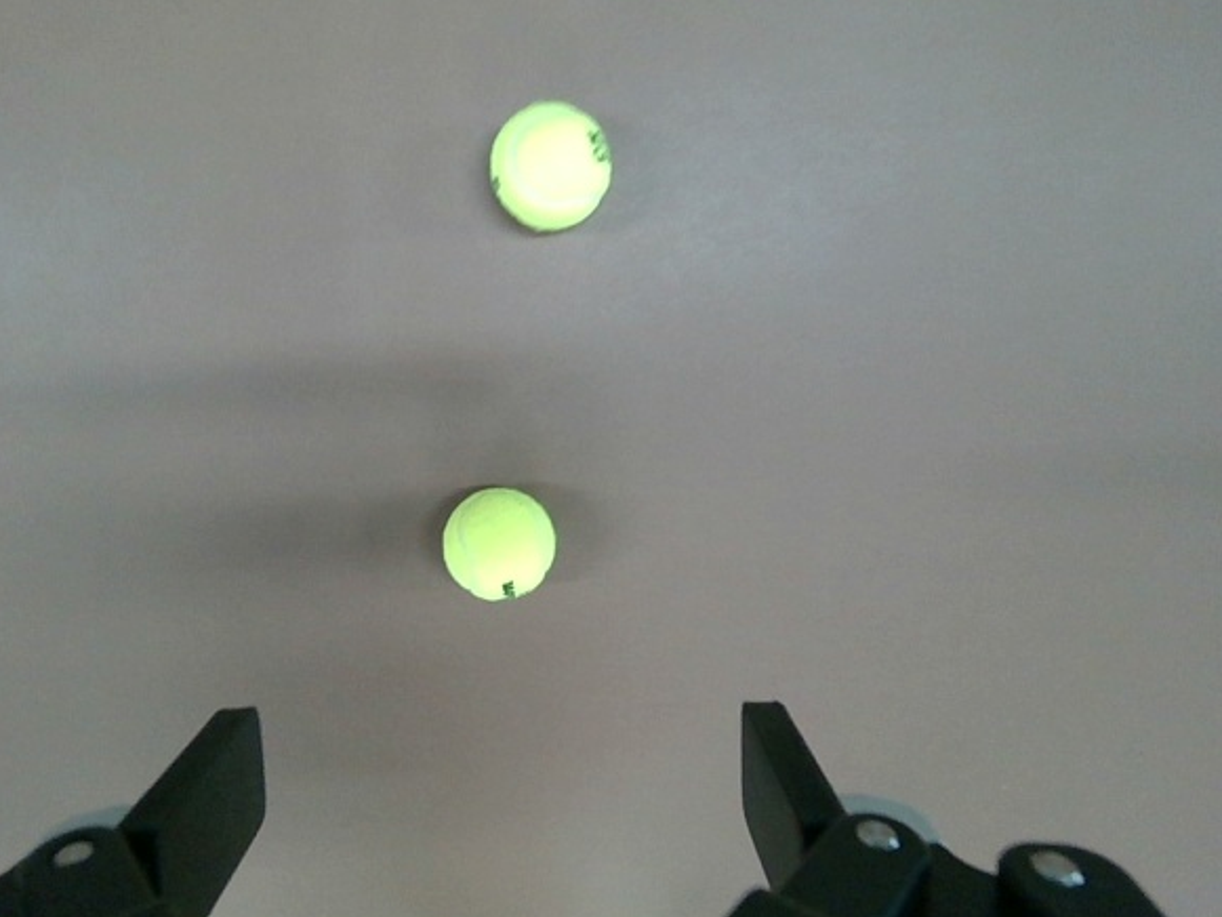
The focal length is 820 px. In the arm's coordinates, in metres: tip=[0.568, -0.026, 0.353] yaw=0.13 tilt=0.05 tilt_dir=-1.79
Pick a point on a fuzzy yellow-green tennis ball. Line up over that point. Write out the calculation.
Fuzzy yellow-green tennis ball: pixel (497, 533)
Going straight down, the gripper lands at: (542, 423)
Error right in the picture ~ -0.025 m
Error up in the picture ~ -0.056 m
Picture right, in the arm's axes = (cos(yaw), sin(yaw)) = (cos(0.13), sin(0.13)) = (0.992, 0.130)
Picture up, in the arm's axes = (-sin(yaw), cos(yaw)) = (-0.130, 0.992)
Move = error right * picture right + error up * picture up = -0.025 * (0.992, 0.130) + (-0.056) * (-0.130, 0.992) = (-0.018, -0.059) m
Target = tip + move = (0.568, -0.026) + (-0.018, -0.059) = (0.550, -0.085) m
Distance to move = sqrt((-0.018)**2 + (-0.059)**2) = 0.062 m
Lined up before the move (within 0.02 m)? 0.062 >= 0.02, so no
